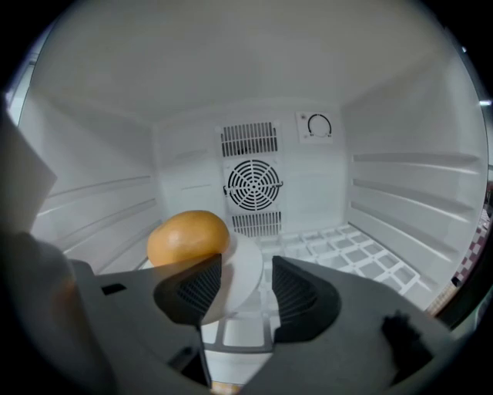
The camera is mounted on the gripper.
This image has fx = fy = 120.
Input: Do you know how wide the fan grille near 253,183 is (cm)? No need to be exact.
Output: 8
